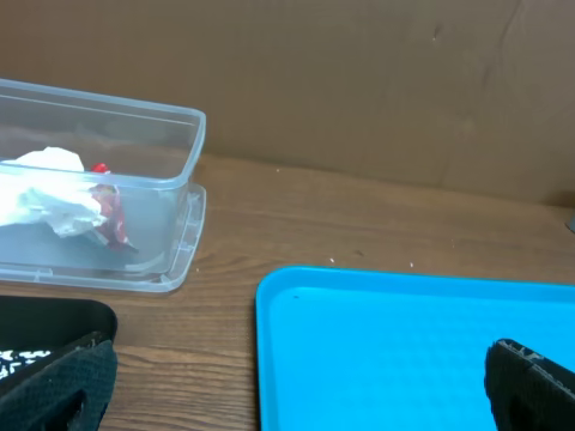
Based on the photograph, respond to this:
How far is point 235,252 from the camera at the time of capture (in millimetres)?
403

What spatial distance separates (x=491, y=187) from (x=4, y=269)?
26.83 inches

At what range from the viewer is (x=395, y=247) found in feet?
1.53

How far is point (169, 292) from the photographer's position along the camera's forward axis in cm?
33.8

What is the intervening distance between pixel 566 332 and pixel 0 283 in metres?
0.52

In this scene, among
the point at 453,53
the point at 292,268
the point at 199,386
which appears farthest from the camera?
the point at 453,53

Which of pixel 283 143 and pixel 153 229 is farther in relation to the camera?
pixel 283 143

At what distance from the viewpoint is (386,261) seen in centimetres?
43.6

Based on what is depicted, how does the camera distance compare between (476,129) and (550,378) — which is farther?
(476,129)

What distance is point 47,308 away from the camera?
10.19 inches

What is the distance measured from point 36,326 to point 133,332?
6.2cm

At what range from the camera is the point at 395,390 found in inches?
11.35

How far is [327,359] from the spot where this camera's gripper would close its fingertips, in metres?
0.23

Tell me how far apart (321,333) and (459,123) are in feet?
1.42

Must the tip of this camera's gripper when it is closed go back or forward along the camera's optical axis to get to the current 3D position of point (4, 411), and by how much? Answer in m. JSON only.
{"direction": "back", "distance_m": 0.032}

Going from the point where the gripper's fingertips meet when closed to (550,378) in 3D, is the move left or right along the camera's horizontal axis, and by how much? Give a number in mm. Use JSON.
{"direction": "right", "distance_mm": 46}

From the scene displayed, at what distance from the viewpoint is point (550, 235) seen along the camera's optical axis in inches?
22.58

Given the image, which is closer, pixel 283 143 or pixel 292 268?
pixel 292 268

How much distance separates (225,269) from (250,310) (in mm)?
57

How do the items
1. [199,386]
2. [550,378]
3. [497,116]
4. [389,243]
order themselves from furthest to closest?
[497,116] > [389,243] > [199,386] > [550,378]

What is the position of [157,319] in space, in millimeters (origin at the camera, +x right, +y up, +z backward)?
(-103, -82, -312)

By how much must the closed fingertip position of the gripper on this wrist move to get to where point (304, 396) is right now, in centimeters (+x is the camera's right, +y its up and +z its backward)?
(0.9, -9.3, -17.5)

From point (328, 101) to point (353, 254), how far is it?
0.808 feet

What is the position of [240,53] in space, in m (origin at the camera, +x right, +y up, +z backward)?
(-0.063, 0.218, -0.525)

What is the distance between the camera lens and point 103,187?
281 millimetres

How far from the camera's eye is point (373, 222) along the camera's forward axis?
0.51 m

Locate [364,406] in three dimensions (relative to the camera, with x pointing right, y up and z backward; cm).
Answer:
(5.5, -13.5, -27.2)
